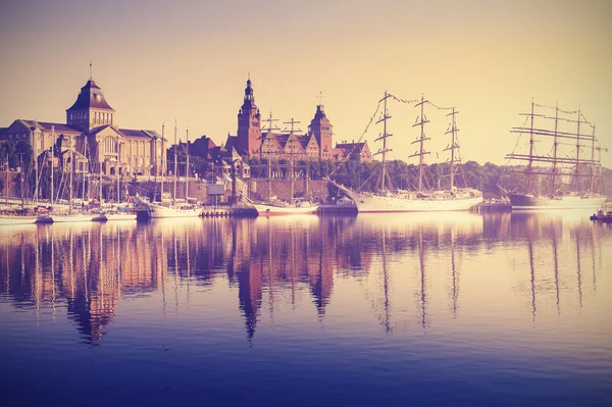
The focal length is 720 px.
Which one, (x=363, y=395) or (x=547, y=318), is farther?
(x=547, y=318)

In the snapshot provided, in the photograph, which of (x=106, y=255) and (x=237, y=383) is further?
(x=106, y=255)

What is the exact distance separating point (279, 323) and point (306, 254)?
33212 millimetres

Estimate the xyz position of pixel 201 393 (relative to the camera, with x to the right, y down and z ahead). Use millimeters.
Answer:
(-3851, 6989, 26469)

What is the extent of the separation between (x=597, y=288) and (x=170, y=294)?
95.7 ft

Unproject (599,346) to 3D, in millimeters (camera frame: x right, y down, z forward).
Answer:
(13557, 6602, 33219)

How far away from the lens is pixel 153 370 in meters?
29.2

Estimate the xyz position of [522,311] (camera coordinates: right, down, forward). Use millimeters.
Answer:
(12443, 6207, 41250)

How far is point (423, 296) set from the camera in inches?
1828

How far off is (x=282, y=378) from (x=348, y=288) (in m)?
22.1

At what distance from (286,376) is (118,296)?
21225 mm

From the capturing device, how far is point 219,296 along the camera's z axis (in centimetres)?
4634

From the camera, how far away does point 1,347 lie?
109 ft

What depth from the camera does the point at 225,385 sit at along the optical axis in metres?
27.3

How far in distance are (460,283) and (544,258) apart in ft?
63.6

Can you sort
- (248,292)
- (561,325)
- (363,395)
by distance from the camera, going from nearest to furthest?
1. (363,395)
2. (561,325)
3. (248,292)

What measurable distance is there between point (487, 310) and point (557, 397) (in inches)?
614

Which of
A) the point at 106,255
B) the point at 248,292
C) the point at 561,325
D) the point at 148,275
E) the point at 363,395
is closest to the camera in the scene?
the point at 363,395

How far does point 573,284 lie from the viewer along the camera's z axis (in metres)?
51.8

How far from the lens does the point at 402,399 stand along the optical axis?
25781 millimetres

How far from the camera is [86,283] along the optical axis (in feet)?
170

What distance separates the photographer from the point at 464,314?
40.3m

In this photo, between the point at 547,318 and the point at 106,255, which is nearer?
the point at 547,318
